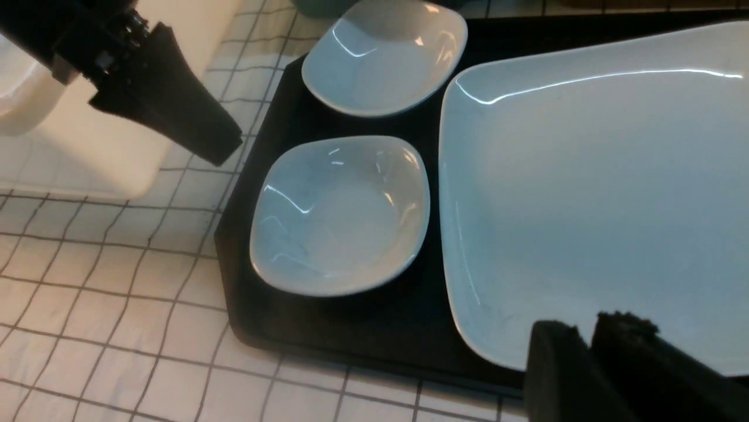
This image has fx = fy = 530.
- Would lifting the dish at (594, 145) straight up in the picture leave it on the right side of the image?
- yes
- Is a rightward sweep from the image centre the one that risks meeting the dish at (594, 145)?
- yes
